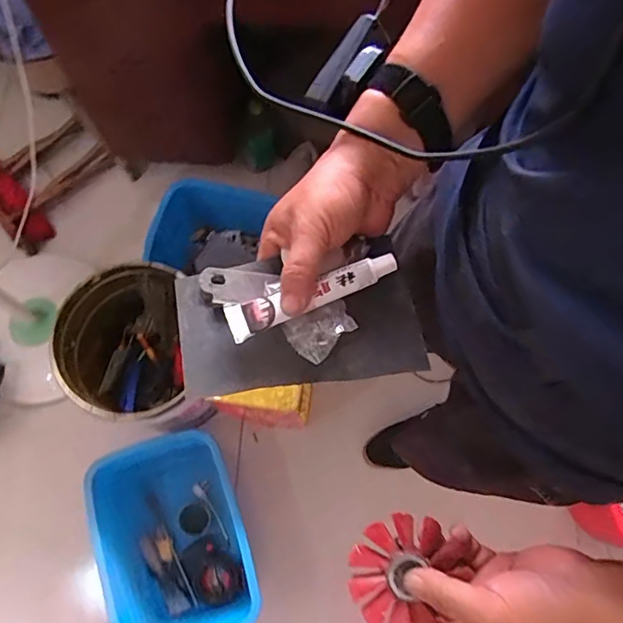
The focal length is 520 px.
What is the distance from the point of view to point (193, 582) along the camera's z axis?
1.059 metres

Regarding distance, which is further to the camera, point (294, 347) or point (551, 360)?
point (294, 347)

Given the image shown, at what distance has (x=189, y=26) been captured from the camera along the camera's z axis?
3.056 feet

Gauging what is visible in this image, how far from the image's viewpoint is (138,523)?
1.047m

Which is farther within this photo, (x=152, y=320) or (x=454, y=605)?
(x=152, y=320)

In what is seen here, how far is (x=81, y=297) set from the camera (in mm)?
941

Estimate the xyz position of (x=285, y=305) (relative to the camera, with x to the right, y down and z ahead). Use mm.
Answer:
(-19, -4, 366)

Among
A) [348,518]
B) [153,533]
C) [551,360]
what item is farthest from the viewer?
[348,518]

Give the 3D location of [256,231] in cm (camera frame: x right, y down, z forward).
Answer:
(-13.6, -19.3, 128.5)

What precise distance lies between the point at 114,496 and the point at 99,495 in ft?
0.111

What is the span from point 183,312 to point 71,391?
60.4 centimetres

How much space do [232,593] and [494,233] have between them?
1.006 meters

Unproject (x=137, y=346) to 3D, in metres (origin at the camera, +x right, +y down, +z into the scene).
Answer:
(-0.382, 0.079, 1.117)

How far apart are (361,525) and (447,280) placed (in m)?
0.905

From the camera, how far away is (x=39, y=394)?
46.80 inches

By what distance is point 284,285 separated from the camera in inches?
14.15

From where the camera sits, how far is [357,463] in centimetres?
124.4

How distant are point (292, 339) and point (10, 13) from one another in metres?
1.306

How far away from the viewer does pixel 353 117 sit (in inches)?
14.73

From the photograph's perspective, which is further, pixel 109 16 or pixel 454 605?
pixel 109 16

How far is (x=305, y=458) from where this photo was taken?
123.7cm

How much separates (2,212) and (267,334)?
46.42 inches

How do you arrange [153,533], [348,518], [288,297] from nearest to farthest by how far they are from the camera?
1. [288,297]
2. [153,533]
3. [348,518]
